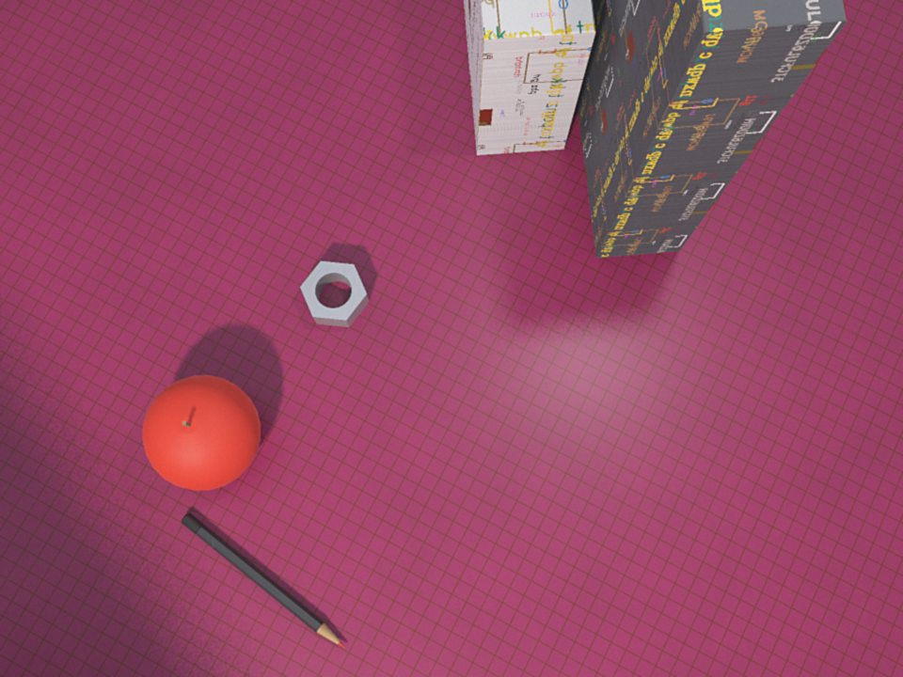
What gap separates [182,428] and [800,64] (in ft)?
1.282

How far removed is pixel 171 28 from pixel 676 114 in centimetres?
42.0

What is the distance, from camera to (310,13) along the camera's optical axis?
0.726 meters

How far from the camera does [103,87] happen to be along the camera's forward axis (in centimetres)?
71.3

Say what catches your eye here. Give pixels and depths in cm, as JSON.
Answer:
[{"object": "box", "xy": [685, 105], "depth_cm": 45.8}]

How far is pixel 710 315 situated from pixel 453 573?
0.244 meters

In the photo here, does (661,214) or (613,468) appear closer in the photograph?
(661,214)

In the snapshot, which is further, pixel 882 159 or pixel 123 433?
pixel 882 159

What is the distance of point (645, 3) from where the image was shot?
48.4cm

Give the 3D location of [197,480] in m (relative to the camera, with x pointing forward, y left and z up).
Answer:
(0.601, 0.154, -0.086)

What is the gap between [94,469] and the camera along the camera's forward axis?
25.71 inches

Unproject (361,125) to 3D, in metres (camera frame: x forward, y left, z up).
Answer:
(0.707, 0.064, 0.151)

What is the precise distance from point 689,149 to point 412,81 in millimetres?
269

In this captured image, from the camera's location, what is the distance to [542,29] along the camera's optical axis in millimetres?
547

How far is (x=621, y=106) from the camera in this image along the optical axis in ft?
1.840

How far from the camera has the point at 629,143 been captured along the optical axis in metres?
0.547

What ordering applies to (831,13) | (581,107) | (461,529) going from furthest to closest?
(581,107), (461,529), (831,13)

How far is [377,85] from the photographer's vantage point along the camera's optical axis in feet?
2.342
